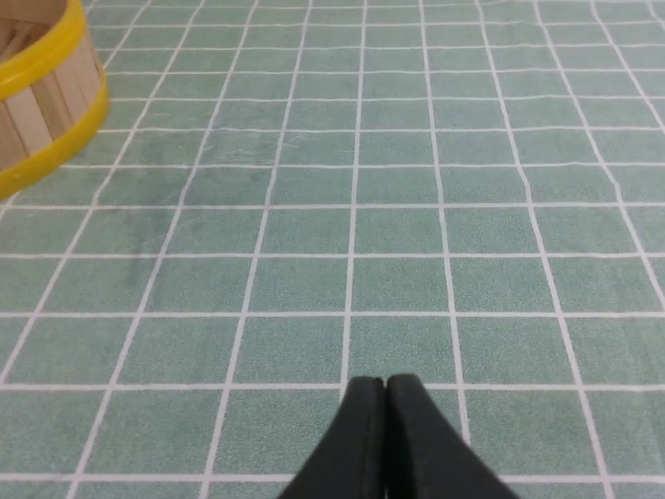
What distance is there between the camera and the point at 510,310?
29.4 centimetres

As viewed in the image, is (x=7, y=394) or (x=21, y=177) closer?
(x=7, y=394)

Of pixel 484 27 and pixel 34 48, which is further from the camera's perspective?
pixel 484 27

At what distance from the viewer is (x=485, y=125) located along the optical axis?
0.419 metres

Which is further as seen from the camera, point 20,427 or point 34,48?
point 34,48

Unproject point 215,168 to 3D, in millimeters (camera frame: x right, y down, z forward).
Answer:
(-73, -51, 397)

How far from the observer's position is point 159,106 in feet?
1.504

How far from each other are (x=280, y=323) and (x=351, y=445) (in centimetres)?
21.0

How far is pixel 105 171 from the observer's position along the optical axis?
0.399 meters

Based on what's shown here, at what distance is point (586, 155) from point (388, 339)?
0.194 meters

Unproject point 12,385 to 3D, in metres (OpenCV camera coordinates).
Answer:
(-0.138, 0.059, 0.278)

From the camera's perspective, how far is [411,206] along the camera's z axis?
0.357m

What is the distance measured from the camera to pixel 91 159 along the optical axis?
0.411 m

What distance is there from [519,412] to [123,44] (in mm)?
452

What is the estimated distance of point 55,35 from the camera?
0.385 metres

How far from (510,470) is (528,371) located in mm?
49

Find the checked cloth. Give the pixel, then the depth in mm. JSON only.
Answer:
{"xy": [456, 208], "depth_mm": 354}

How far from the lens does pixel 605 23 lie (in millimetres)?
530
